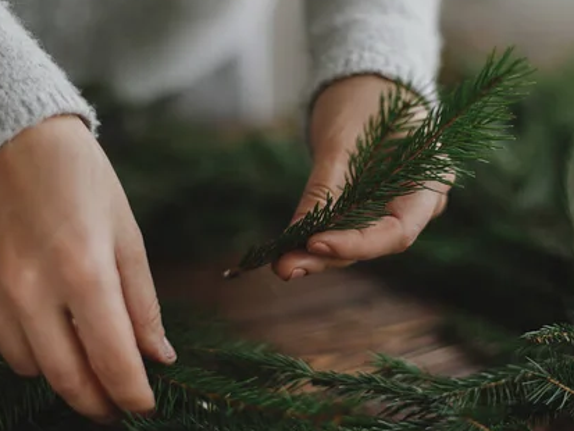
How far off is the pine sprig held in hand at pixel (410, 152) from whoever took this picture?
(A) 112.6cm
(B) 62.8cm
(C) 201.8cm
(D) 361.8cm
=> B
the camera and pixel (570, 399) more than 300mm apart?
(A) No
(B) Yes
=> B
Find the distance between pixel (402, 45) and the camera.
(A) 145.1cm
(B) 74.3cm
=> B
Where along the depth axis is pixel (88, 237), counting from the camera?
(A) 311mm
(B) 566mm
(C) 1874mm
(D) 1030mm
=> B
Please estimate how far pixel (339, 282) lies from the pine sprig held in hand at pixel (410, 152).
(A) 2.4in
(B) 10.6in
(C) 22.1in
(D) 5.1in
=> B
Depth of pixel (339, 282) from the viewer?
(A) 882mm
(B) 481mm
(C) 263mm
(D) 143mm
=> A
